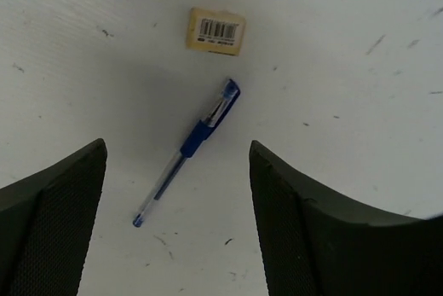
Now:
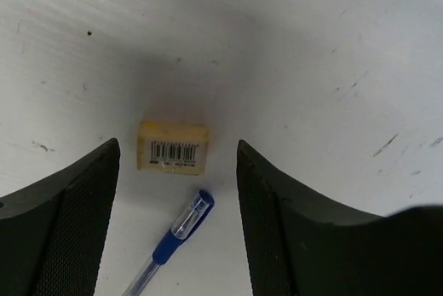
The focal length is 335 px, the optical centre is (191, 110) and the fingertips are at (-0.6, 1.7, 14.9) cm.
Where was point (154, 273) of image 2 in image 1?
[180, 168]
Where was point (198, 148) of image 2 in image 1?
[238, 27]
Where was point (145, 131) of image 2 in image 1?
[196, 12]
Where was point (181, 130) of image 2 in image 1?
[224, 15]
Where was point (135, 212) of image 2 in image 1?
[173, 101]
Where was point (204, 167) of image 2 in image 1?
[239, 48]
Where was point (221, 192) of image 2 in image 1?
[248, 82]
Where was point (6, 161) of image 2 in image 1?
[69, 45]
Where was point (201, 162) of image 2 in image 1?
[238, 42]
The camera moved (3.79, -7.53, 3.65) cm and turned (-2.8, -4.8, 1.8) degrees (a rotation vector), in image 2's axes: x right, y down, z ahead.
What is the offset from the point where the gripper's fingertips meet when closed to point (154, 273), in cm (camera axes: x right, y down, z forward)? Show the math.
Match in image 1: (180, 168)
Lens distortion: small
Corrected for the turn = (180, 168) rotated by (2.8, 4.8, -1.8) degrees = (210, 151)
Shift in y = 151 - 273 = -122 px
Pixels from centre = 151 - 110 = 41 px
Depth = (focal length × move down - pixels from centre × move ahead) / shift = (335 × (-7.53) - 41 × 3.65) / (-122) = (-2522.55 - 149.65) / (-122) = -2672.2 / (-122) = 21.9 cm
Right of the camera = (x - centre x) × depth / focal length = (154 - 191) × 21.9 / 335 = -2.4 cm
Down from the camera = (y - centre y) × depth / focal length = (273 - 110) × 21.9 / 335 = 10.7 cm
From the fingertips = (right, down, depth) - fingertips = (-2.4, 10.7, 21.9) - (-0.6, 1.7, 14.9) = (-1.8, 9.0, 7.0) cm
If I closed now, would that point be between the fingertips? no
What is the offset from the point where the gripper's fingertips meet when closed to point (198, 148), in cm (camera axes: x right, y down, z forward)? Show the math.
Match in image 1: (238, 27)
Lens distortion: small
Corrected for the turn = (238, 27) rotated by (2.8, 4.8, -1.8) degrees = (265, 6)
Shift in y = 6 - 148 = -142 px
Pixels from centre = 6 - 110 = -104 px
Depth = (focal length × move down - pixels from centre × move ahead) / shift = (335 × (-7.53) - (-104) × 3.65) / (-142) = (-2522.55 - (-379.6)) / (-142) = -2142.95 / (-142) = 15.1 cm
Right of the camera = (x - centre x) × depth / focal length = (198 - 191) × 15.1 / 335 = 0.3 cm
Down from the camera = (y - centre y) × depth / focal length = (148 - 110) × 15.1 / 335 = 1.7 cm
From the fingertips = (right, down, depth) - fingertips = (0.3, 1.7, 15.1) - (-0.6, 1.7, 14.9) = (0.9, 0.0, 0.2) cm
If I closed now, would that point be between the fingertips? yes
